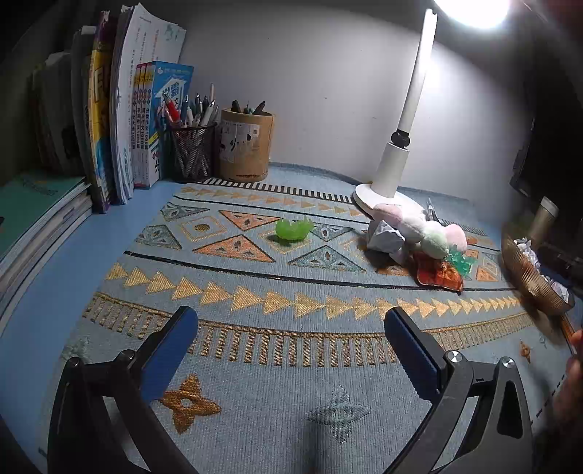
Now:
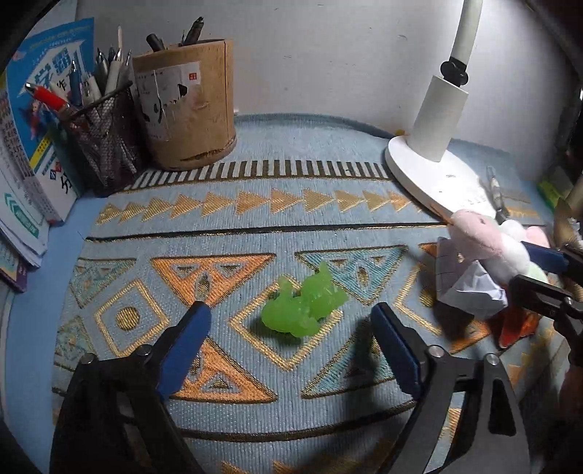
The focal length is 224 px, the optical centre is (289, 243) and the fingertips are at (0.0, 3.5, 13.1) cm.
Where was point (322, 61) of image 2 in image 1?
[324, 134]
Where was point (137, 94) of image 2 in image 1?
[220, 131]
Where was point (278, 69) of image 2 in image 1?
[297, 136]
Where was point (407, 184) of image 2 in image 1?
[362, 205]
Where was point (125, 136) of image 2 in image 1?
[206, 153]
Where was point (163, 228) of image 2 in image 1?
[226, 201]
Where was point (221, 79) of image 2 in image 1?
[267, 136]
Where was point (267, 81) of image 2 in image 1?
[290, 143]
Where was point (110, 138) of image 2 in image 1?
[198, 150]
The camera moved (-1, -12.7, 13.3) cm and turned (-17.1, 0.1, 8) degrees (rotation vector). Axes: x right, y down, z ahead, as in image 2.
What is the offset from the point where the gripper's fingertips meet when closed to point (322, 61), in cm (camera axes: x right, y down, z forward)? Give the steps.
In image 1: (324, 134)
Lens distortion: too large to triangulate
Depth by eye ≈ 19.4 cm
Right of the camera ≈ 3.9 cm
Down from the camera ≈ -21.2 cm
Offset = (right, down, depth) − fingertips = (3.9, -21.2, 19.4) − (0.0, 3.5, 13.1) = (3.9, -24.7, 6.3) cm
Between the fingers? no
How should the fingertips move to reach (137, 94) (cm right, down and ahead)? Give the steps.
In image 1: (220, 131)
Lens distortion: too large to triangulate
Depth by eye ≈ 13.8 cm
Right of the camera ≈ -14.2 cm
Down from the camera ≈ -14.0 cm
Offset = (right, down, depth) − fingertips = (-14.2, -14.0, 13.8) − (0.0, 3.5, 13.1) = (-14.2, -17.5, 0.7) cm
Between the fingers? no
